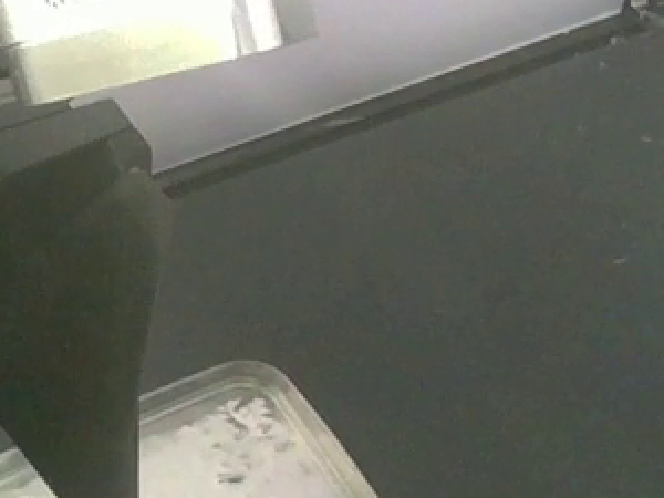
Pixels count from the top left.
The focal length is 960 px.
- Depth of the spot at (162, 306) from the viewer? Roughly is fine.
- It's roughly 44 cm from the lens.
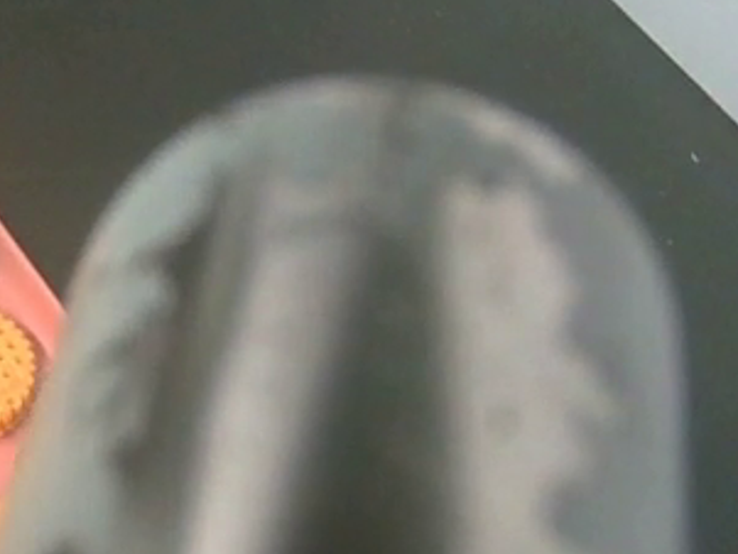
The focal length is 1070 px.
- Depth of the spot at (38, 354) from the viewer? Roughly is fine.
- It's roughly 33 cm from the lens.
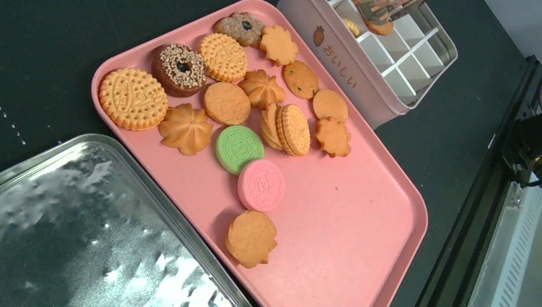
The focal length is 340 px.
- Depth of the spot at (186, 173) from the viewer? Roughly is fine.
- It's roughly 26 cm from the lens.
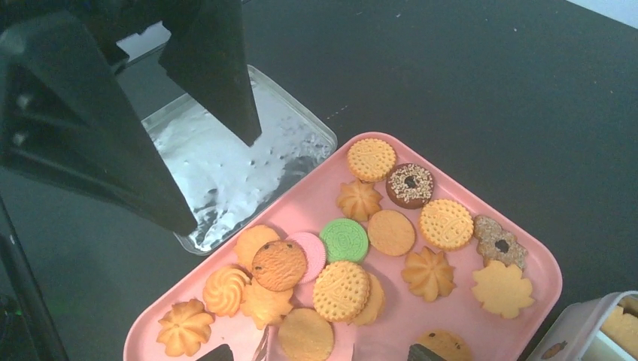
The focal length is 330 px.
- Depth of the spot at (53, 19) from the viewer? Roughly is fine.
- It's roughly 8 cm from the lens.
